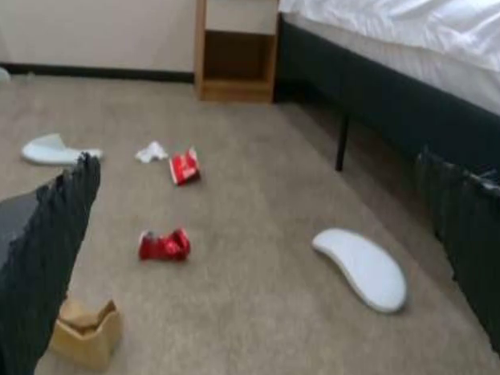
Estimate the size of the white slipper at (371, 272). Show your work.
Physical size ≈ 23.4 cm
Edge pixels: (331, 229), (402, 306)
Size in pixels = √((402 - 331)² + (306 - 229)²) = 105 px
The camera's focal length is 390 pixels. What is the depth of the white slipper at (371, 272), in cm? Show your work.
Distance = focal length · physical size / size in pixels = 390 · 23.4 / 105 = 86.9 cm
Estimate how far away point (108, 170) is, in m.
1.30
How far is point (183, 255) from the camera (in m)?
0.93
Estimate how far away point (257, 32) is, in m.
2.00
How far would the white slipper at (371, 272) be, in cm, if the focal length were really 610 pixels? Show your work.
Distance = focal length · physical size / size in pixels = 610 · 23.4 / 105 = 135.9 cm
